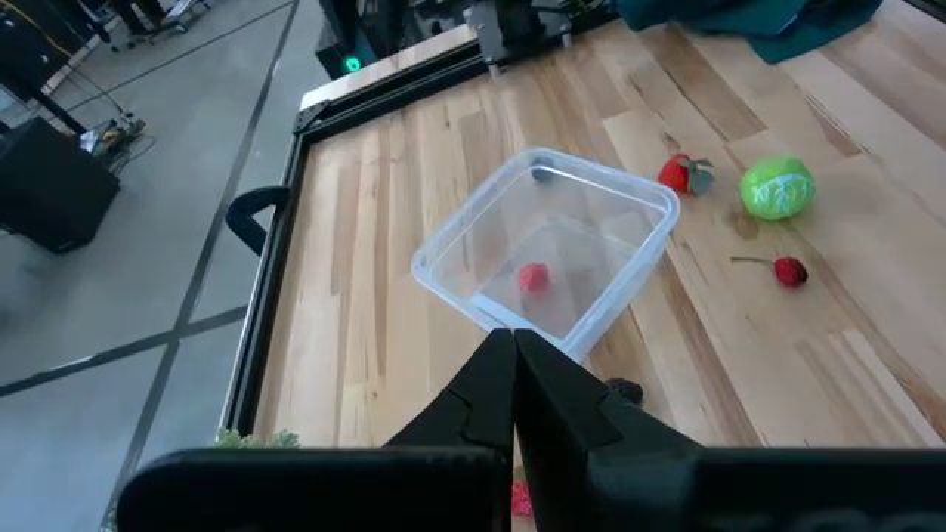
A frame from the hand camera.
What's the spacing between the jaw tips and the red strawberry near (682, 175)? [cm] Just the number.
37.2
How far left or right should I steer the arm to line up with the bright green ball near (776, 186)? [cm] Just the number. Count right as positive.
+21.4
Would the hand remain short of the bright green ball near (776, 186) following a 40cm forward move along its axis?
No.
